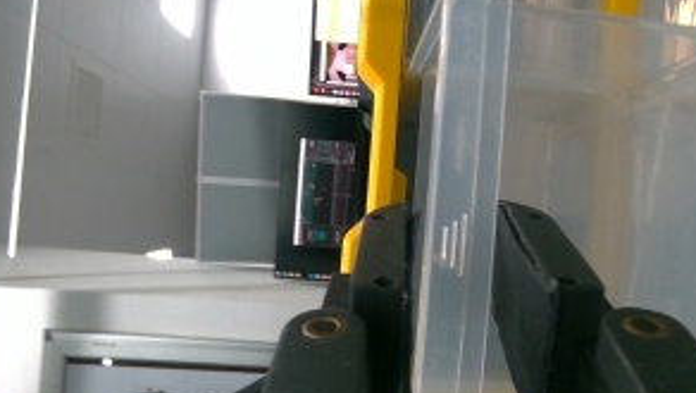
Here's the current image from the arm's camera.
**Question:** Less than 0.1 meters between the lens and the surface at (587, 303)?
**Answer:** yes

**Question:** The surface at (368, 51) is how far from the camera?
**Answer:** 0.200 meters

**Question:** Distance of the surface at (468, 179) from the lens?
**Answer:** 0.087 meters

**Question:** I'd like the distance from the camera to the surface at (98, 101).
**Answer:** 3.035 meters

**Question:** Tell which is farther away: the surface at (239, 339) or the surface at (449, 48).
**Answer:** the surface at (239, 339)

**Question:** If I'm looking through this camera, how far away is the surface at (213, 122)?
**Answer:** 2.075 meters

